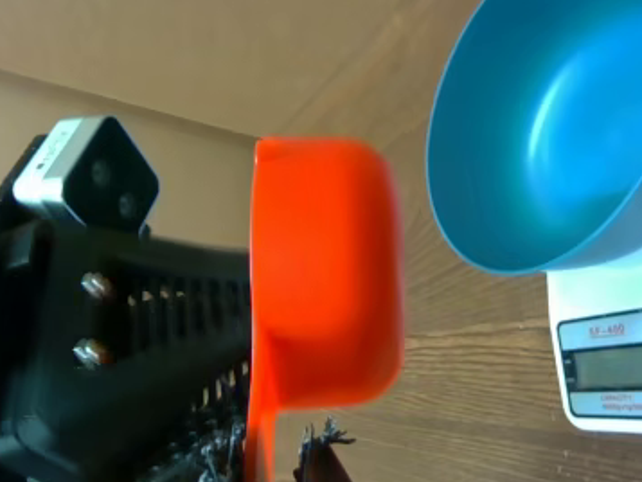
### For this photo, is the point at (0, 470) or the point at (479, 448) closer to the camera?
point at (0, 470)

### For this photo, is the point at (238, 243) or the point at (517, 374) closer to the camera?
point at (517, 374)

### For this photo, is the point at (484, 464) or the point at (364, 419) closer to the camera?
point at (484, 464)

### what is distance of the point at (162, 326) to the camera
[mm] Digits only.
147

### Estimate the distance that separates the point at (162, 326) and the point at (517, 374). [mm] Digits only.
325

